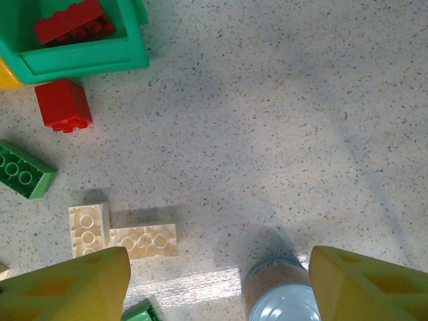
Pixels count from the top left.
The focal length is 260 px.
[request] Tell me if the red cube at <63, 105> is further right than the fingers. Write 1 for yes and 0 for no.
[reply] 0
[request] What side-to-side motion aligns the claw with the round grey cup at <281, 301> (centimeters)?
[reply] right 5.1 centimeters
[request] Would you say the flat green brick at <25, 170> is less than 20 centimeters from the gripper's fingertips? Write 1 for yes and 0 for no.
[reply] 0
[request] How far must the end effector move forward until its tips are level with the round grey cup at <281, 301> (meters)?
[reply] about 0.068 meters
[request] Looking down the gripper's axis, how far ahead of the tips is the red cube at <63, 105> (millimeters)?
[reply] about 171 millimeters
